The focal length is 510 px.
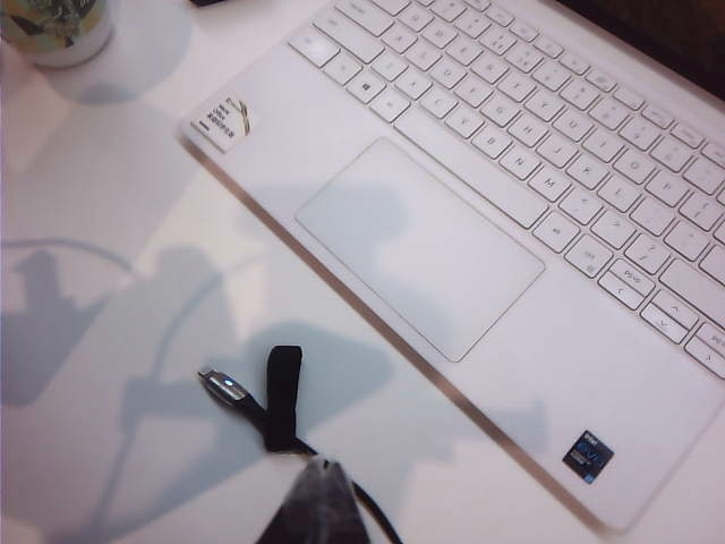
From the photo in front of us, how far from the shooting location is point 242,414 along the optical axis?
0.796 feet

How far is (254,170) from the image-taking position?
28.1 cm

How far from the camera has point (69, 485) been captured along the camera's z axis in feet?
0.779

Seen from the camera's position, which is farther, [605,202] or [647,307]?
[605,202]

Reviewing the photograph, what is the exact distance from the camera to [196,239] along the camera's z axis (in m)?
0.277

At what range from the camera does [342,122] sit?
11.34 inches

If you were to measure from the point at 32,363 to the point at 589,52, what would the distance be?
33.9 centimetres

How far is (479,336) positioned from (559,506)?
0.078 m

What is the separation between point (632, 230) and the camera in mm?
251

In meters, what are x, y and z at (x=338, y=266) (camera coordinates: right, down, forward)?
(-0.016, -0.002, 0.258)

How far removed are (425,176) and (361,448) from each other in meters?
0.140

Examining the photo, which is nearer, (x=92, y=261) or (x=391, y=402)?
(x=391, y=402)

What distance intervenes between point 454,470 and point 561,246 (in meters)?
0.117

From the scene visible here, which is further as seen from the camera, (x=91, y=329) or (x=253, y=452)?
(x=91, y=329)

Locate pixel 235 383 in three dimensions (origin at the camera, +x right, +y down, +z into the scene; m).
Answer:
(-0.063, 0.053, 0.242)

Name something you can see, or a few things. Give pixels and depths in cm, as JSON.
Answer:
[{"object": "plug", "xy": [221, 387], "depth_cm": 24.0}]

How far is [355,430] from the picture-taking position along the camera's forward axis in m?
0.236

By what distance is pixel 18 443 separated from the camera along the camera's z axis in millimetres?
246
